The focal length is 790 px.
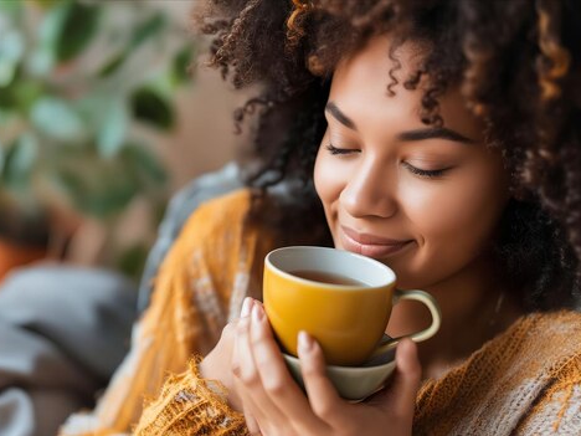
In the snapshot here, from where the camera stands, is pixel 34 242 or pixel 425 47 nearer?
pixel 425 47

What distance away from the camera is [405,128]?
0.69 meters

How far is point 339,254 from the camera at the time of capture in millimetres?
702

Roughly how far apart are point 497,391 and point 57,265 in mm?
982

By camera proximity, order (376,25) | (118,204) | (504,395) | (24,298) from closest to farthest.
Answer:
1. (376,25)
2. (504,395)
3. (24,298)
4. (118,204)

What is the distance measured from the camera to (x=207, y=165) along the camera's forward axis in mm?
1923

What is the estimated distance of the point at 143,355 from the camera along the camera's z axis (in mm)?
995

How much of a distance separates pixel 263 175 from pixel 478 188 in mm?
379

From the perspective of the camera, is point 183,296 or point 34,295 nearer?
point 183,296

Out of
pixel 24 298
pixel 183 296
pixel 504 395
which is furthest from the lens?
pixel 24 298

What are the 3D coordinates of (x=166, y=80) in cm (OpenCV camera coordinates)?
(-25, -28, 159)

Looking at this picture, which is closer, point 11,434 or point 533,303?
point 533,303

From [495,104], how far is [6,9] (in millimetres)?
1141

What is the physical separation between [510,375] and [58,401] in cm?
65

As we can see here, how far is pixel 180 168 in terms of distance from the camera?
1923mm

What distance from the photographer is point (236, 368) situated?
0.68m

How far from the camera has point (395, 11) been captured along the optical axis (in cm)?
64

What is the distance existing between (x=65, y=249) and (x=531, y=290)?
120 cm

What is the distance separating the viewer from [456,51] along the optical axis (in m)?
0.64

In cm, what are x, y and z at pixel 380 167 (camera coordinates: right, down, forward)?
(8, -5, 71)

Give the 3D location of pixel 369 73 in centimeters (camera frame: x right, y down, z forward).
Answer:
(7, -13, 71)

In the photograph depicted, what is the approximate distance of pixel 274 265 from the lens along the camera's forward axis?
26.9 inches

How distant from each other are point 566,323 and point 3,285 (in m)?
1.07
